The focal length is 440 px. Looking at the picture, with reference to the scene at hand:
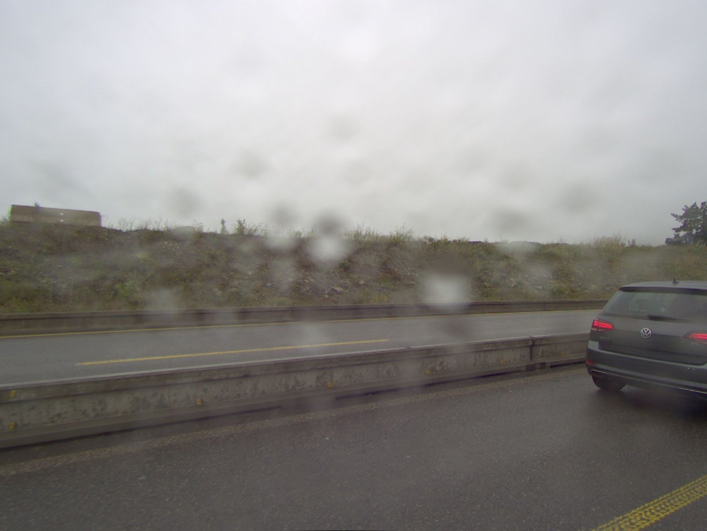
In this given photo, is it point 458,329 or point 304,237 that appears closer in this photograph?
point 458,329

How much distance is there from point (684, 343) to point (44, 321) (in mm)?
11651

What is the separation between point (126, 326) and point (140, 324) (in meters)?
0.39

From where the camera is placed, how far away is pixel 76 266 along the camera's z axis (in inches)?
687

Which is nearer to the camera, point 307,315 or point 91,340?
point 91,340

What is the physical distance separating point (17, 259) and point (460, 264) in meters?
23.2

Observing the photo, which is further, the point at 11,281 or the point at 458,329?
the point at 11,281

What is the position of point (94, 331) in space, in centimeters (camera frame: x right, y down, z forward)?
(-609, 150, 1012)

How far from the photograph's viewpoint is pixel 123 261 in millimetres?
18640

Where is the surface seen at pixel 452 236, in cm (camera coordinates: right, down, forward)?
(747, -210, 3295)

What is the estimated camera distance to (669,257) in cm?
4629

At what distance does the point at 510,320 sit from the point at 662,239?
56.4 m

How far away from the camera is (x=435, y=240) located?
31.6 metres

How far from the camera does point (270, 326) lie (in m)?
11.2

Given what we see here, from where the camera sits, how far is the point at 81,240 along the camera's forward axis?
18854 millimetres

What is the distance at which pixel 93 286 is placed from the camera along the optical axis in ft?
55.4

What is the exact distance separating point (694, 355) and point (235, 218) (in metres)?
22.8

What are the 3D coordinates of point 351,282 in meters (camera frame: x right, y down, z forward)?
(-0.11, 0.87, 23.28)

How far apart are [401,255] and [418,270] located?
1.51 m

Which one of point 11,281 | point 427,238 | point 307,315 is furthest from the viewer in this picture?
point 427,238

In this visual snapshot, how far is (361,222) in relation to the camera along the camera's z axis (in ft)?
90.8

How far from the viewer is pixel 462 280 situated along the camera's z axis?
26.9 metres

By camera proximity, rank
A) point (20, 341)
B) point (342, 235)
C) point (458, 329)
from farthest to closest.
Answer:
point (342, 235) > point (458, 329) > point (20, 341)
